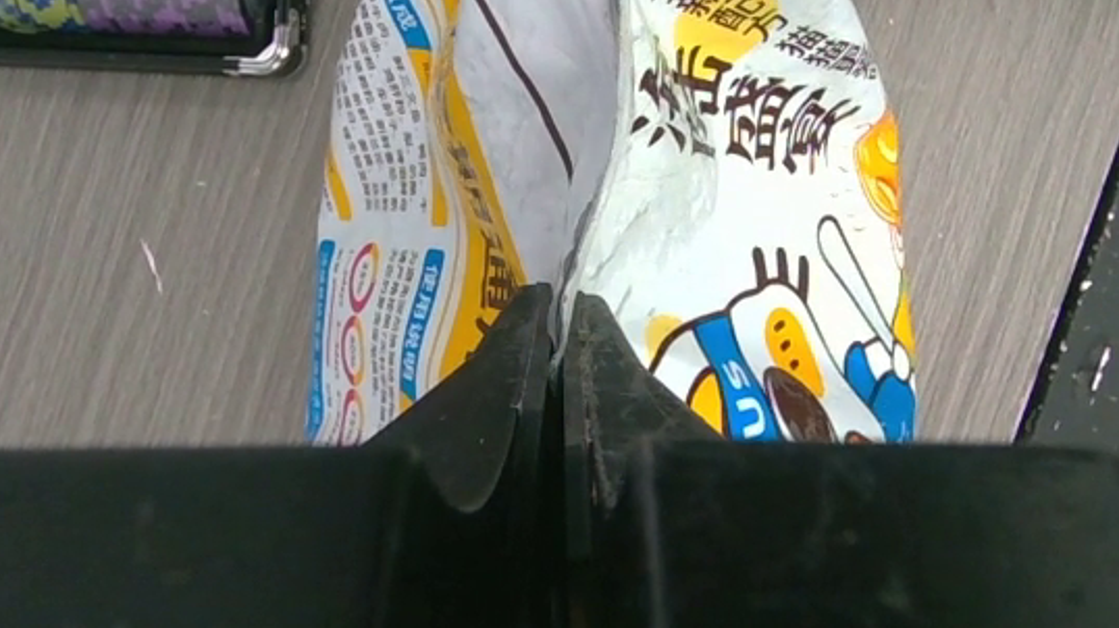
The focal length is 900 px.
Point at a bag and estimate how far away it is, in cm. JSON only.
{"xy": [616, 134], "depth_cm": 13.1}
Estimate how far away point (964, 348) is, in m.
0.379
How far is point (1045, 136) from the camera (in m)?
0.379
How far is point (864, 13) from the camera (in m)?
0.383
